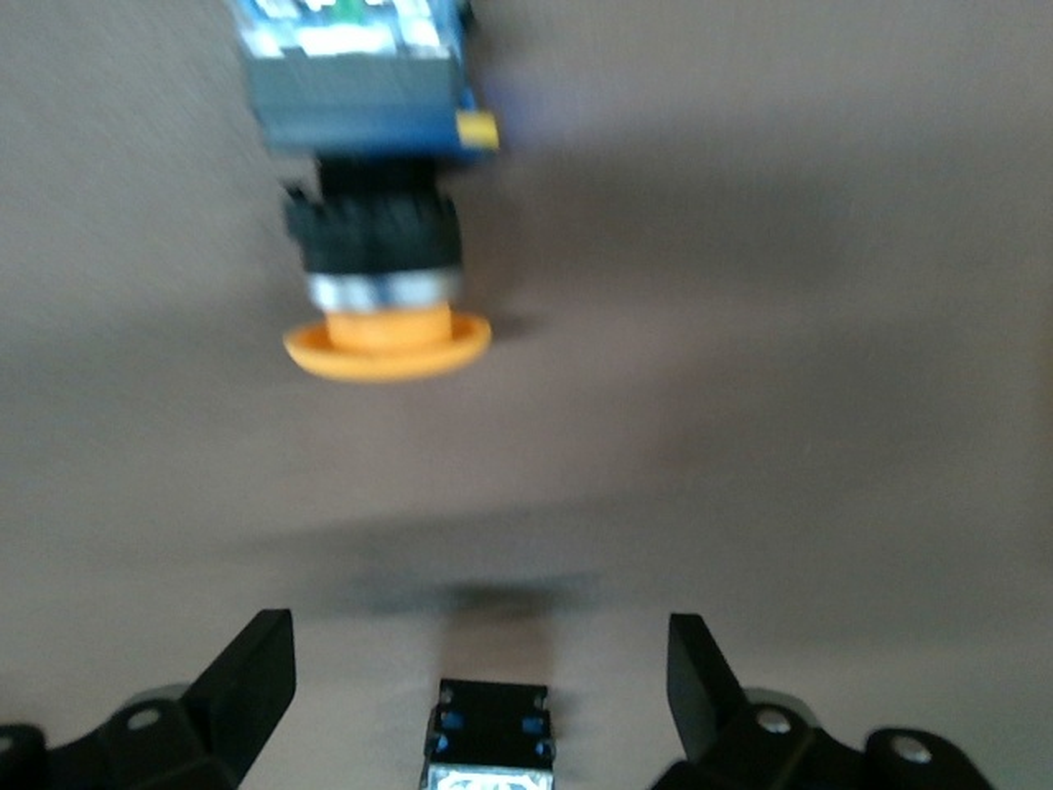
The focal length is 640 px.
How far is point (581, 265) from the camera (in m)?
0.139
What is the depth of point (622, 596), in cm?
17.4
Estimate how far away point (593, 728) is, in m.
0.193
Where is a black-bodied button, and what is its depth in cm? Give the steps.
Location: (489, 743)
Edges: (426, 734), (552, 734)
Apparent size = 552 − 426 = 126 px
Real size ≈ 3.3 cm
Distance from the camera = focal length × real size / apparent size = 640 × 3.3 / 126 = 16.8 cm
